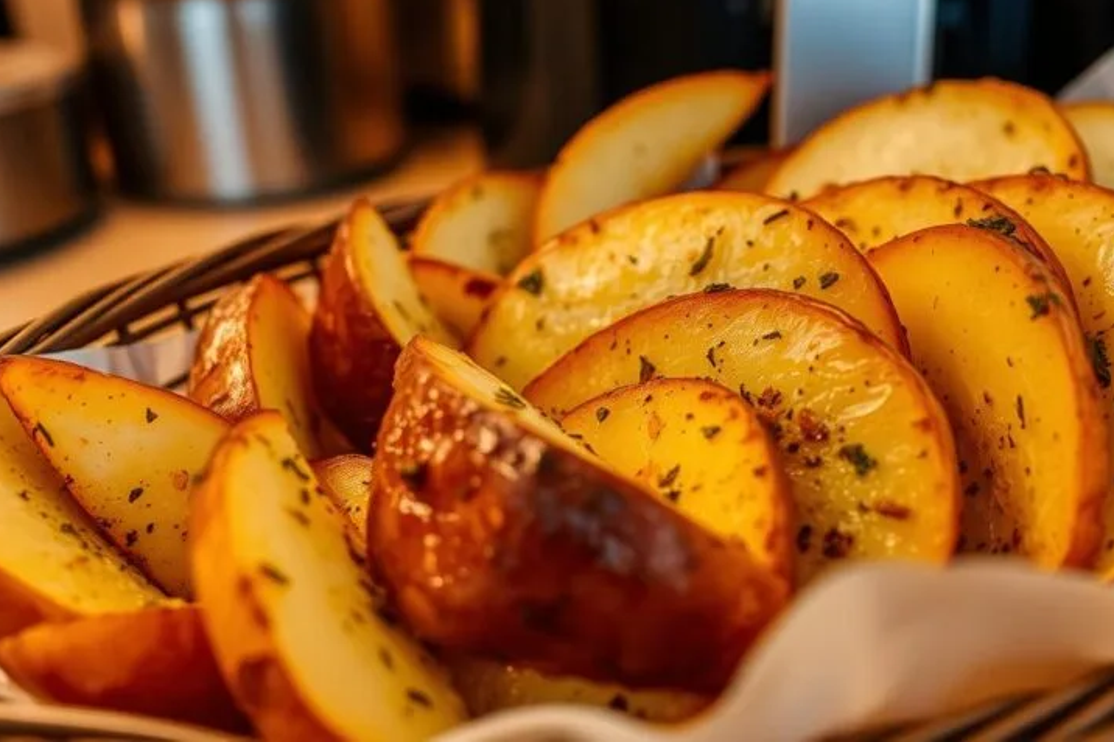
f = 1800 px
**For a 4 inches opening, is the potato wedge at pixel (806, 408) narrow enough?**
yep

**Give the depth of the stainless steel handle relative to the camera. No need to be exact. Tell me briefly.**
The stainless steel handle sits 22 inches from the camera.

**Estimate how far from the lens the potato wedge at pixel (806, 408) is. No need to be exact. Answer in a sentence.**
The camera's distance to the potato wedge at pixel (806, 408) comes out to 14 inches.

